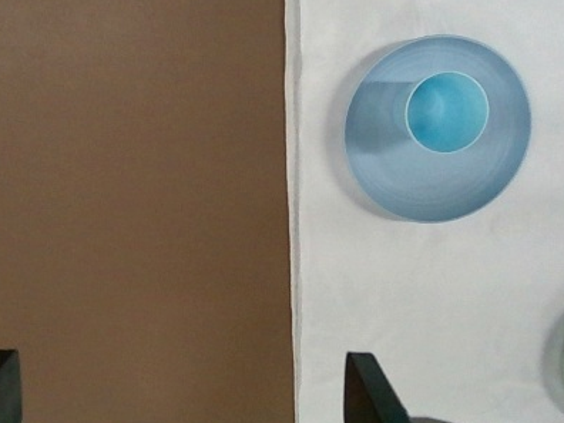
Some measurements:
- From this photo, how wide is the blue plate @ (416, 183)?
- approx. 201 mm
